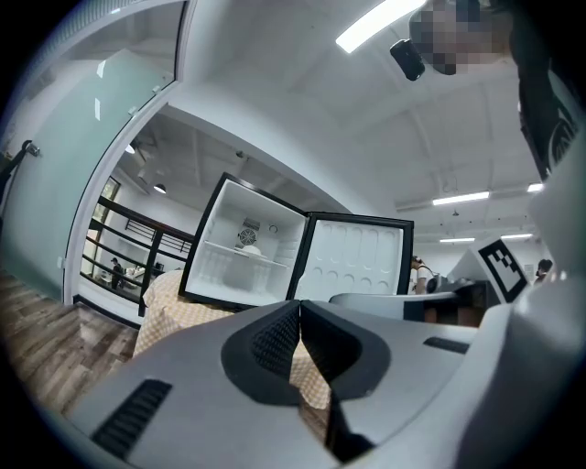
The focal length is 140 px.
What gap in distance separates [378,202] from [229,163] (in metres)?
3.834

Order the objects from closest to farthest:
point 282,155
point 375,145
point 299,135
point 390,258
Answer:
1. point 390,258
2. point 282,155
3. point 299,135
4. point 375,145

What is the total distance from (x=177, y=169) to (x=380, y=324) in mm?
5000

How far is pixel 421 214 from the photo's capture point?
3485 mm

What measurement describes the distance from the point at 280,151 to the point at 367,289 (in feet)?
5.807

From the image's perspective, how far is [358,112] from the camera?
1.878 meters

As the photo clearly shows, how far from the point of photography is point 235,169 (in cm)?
326.8

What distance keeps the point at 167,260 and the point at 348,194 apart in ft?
14.273

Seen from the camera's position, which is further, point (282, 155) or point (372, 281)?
point (282, 155)

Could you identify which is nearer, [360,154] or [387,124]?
[387,124]

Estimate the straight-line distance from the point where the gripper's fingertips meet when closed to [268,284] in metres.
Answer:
0.639

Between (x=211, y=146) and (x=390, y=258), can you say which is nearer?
(x=390, y=258)

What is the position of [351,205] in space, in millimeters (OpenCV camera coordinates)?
(985, -515, 2343)

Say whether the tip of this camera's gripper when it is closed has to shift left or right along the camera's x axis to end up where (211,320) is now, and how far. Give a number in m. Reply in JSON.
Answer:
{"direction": "left", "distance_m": 0.259}

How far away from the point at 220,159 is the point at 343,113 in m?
2.971

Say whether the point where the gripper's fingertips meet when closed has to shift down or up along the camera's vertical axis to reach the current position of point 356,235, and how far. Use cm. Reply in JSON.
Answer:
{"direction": "up", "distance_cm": 4.8}

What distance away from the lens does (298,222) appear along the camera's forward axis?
0.651 m

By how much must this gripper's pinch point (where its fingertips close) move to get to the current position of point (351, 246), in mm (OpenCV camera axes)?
(199, -7, 386)

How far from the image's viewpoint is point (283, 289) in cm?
56.6

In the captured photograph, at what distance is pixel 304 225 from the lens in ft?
2.026

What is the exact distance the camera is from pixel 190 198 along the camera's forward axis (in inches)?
145.73

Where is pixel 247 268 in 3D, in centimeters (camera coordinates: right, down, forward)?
(-24.6, 17.7, 67.9)

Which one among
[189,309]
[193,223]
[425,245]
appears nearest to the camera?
[189,309]

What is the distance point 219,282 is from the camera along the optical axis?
1.930ft

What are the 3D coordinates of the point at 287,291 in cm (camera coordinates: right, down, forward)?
(-3.6, 23.8, 54.9)

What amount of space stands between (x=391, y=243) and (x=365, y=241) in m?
0.092

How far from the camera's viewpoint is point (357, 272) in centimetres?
45.8
